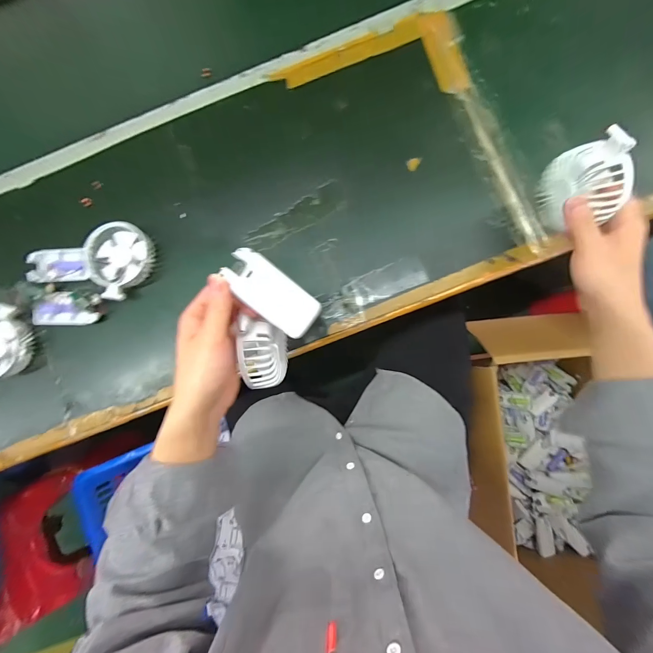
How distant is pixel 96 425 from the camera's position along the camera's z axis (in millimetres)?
449

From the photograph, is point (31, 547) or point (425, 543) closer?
point (425, 543)

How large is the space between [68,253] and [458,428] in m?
0.67

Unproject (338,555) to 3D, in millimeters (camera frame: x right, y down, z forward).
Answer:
(13, 263, 345)

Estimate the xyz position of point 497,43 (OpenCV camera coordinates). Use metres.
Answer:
(0.258, -0.428, 0.453)

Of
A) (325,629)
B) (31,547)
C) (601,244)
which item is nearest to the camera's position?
(325,629)

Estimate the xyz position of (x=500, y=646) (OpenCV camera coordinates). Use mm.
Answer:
(125, 230, 215)

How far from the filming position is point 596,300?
298mm

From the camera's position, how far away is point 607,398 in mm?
311

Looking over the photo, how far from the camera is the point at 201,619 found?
283mm

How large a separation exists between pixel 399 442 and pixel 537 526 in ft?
2.18

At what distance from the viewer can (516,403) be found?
2.776ft

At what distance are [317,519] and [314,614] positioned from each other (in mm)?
110

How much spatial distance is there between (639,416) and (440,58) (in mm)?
517

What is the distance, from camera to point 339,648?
24.3cm

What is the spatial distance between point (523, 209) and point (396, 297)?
0.704 ft

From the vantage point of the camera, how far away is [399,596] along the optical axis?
27.7 centimetres

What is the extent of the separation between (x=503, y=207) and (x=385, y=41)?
301 millimetres

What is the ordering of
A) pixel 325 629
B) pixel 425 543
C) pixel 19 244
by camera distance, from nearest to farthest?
pixel 325 629 → pixel 425 543 → pixel 19 244

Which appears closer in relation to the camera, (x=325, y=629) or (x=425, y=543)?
(x=325, y=629)

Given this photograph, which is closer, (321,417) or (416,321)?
(321,417)

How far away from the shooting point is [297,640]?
254 mm

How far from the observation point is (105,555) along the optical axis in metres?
0.29
